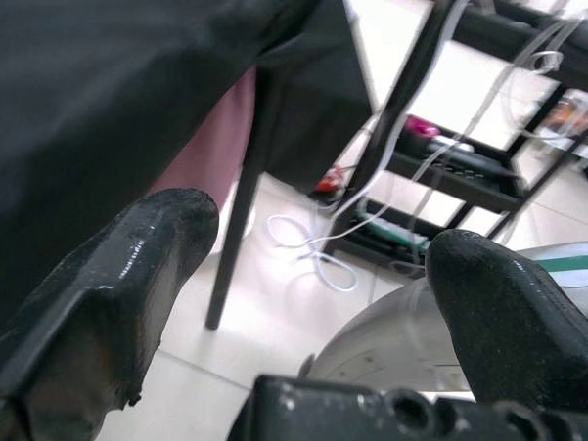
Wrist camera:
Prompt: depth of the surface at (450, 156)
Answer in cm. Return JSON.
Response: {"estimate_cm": 87.2}

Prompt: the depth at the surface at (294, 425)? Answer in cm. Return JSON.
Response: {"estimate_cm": 4.4}

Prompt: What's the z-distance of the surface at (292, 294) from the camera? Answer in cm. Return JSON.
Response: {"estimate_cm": 92.9}

